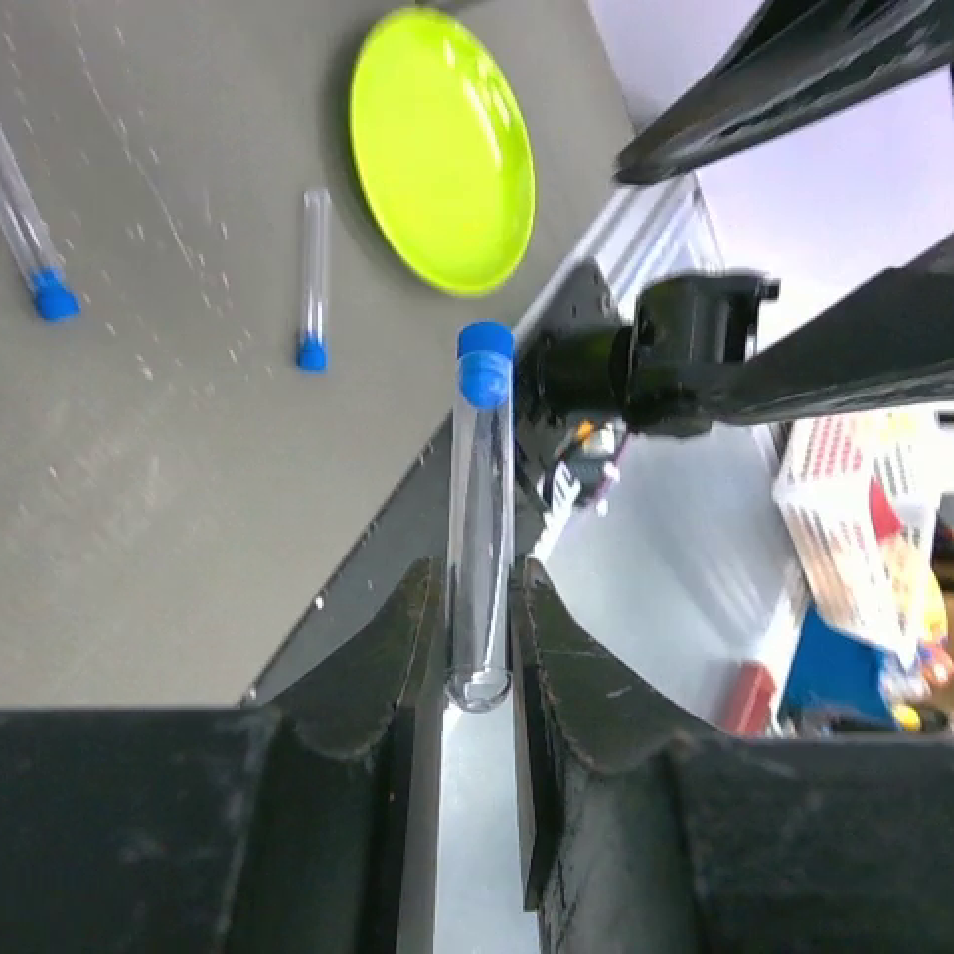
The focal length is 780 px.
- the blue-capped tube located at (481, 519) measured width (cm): 1.2
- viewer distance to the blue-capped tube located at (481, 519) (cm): 14.6
